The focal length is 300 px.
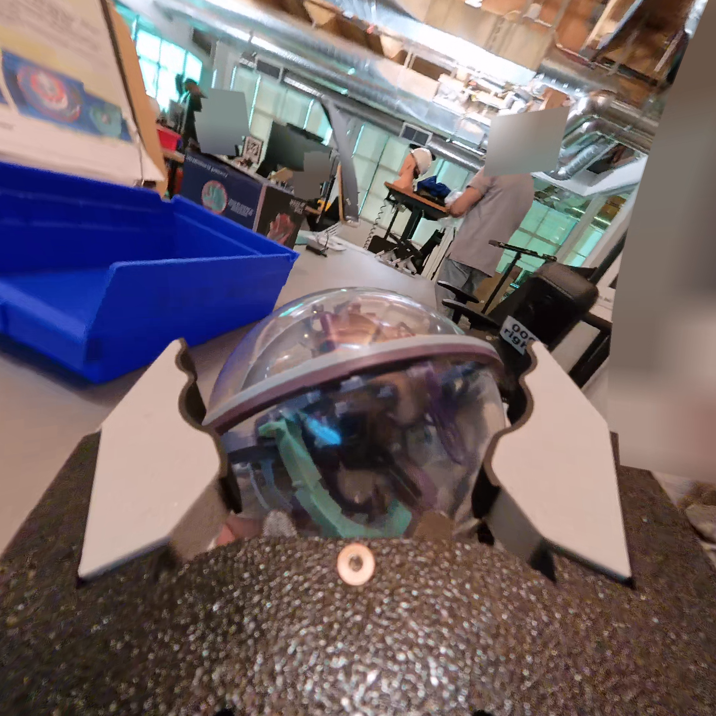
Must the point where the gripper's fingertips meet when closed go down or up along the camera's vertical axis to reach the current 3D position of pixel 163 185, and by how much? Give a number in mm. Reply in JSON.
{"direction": "up", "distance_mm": 242}

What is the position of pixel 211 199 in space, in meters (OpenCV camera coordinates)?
(-0.269, -0.290, 0.550)

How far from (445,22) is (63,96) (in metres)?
3.96

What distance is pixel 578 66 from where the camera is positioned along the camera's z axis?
280.2 cm

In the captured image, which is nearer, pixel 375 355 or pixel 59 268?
pixel 375 355

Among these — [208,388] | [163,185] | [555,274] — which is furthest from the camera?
[163,185]

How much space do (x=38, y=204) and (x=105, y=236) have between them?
0.07 metres

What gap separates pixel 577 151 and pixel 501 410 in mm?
5405

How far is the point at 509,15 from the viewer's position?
3082 millimetres

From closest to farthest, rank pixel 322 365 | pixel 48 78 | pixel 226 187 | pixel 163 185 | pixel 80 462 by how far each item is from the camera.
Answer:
pixel 80 462 → pixel 322 365 → pixel 48 78 → pixel 163 185 → pixel 226 187

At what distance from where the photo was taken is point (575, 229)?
14.463 ft

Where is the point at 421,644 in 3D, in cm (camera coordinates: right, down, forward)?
(0.9, 4.0, 4.2)

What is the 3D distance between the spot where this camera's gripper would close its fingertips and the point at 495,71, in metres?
4.33

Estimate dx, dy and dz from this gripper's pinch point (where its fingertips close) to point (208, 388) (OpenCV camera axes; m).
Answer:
(-0.136, 0.042, 0.121)

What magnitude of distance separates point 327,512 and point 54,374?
0.799 ft

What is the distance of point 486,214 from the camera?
196.7 centimetres

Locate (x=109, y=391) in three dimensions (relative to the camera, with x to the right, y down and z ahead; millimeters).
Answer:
(-191, 25, 230)

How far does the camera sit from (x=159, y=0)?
490.9 centimetres

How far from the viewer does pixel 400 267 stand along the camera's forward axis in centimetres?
182.1

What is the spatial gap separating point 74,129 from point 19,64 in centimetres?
5.4

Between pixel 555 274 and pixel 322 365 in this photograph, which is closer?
pixel 322 365

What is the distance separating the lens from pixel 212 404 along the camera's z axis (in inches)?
5.20

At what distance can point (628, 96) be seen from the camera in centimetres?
278.9

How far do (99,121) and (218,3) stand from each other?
7.12 meters

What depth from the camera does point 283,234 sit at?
25.33 inches

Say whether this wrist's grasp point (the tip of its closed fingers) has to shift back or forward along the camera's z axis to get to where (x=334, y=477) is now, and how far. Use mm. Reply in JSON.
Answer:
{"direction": "back", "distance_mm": 37}

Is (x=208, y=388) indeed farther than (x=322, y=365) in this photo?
Yes
